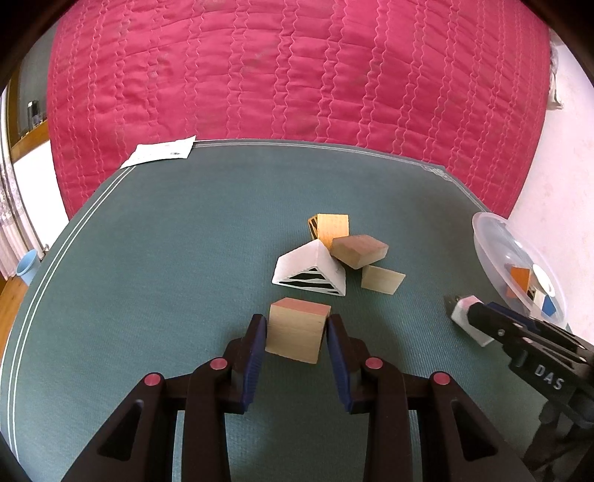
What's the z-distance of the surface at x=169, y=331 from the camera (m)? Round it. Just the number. 0.14
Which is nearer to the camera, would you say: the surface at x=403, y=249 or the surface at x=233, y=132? surface at x=403, y=249
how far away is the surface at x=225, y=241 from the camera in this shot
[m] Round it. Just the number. 0.21
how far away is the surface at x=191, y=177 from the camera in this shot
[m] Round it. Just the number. 0.30
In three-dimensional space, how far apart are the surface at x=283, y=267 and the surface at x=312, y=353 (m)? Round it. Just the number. 0.08
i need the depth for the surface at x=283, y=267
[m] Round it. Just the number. 0.18
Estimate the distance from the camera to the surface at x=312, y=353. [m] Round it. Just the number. 0.11
